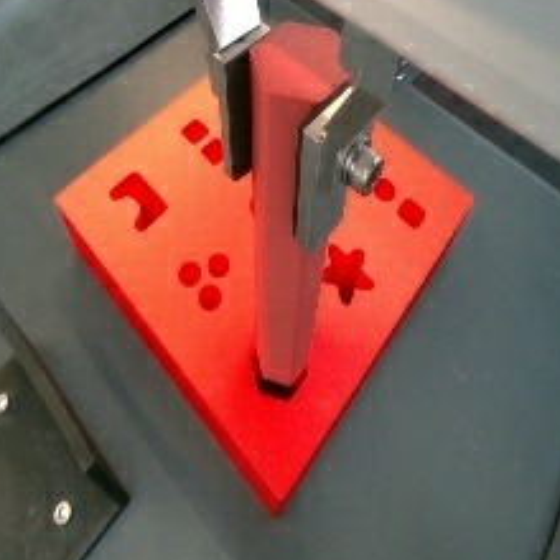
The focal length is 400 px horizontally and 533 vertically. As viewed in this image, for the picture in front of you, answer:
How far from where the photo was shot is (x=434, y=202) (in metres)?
0.310

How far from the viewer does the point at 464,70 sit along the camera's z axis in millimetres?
66

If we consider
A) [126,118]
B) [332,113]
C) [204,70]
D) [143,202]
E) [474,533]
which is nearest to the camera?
[332,113]

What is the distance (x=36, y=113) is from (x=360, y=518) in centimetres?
40.0

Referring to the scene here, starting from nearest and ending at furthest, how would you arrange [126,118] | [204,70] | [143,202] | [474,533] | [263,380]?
[263,380], [474,533], [143,202], [126,118], [204,70]

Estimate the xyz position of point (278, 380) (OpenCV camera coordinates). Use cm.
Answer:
(-0.1, 4.4, 23.3)

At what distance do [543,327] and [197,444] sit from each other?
28.2 centimetres

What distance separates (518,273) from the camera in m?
0.350

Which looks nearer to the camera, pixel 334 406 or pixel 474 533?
pixel 334 406

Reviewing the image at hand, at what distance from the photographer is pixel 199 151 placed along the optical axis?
12.35 inches

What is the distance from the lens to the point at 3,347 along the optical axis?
288mm

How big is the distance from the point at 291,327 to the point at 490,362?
19.5cm

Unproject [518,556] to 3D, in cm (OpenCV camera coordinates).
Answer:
(15.0, 13.1, 25.9)

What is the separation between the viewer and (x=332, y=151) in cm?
11.1

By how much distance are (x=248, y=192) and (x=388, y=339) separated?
13.0cm

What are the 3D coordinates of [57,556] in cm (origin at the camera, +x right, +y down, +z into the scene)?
(-13.3, 12.4, 23.2)

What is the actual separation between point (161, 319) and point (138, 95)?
239mm

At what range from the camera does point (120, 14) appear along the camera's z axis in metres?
0.423

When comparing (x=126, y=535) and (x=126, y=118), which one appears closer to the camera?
(x=126, y=535)

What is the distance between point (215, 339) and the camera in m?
0.249

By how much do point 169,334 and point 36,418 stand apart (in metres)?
0.106

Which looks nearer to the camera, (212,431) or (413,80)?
(212,431)

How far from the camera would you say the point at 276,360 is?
0.723 ft
